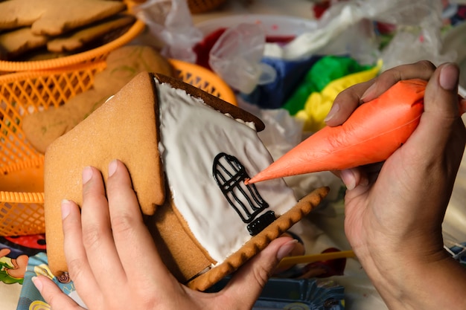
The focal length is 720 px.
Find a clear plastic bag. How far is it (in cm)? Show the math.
Position in the image: (241, 58)
Endpoints: (232, 27), (251, 91)
Apparent size = √((251 - 232)² + (91 - 27)²) = 67 px
Real size ≈ 6.1 cm
Depth = focal length × real size / apparent size = 720 × 6.1 / 67 = 65.6 cm
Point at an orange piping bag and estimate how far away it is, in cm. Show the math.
Position in the image: (356, 135)
Endpoints: (246, 183), (464, 107)
Apparent size = √((464 - 246)² + (183 - 107)²) = 231 px
Real size ≈ 13.3 cm
Depth = focal length × real size / apparent size = 720 × 13.3 / 231 = 41.5 cm
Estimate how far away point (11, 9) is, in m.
0.617
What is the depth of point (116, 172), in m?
0.427
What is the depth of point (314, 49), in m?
0.670
